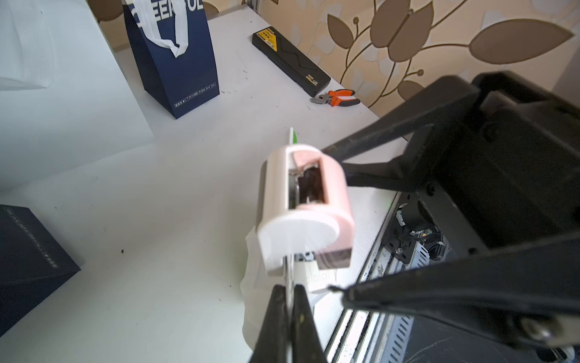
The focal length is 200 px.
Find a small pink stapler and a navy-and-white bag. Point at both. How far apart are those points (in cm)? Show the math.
Small pink stapler: at (304, 222), depth ≈ 7.4 cm
Navy-and-white bag: at (168, 32), depth ≈ 32.8 cm
Gap in the image plane ≈ 31.3 cm
Depth gap = 32.8 − 7.4 = 25.4 cm
Distance = √(gap in the image plane² + depth gap²) = √(31.3² + 25.4²) = 40.3 cm
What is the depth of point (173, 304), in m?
0.30
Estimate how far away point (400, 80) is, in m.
0.60
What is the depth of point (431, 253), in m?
0.47
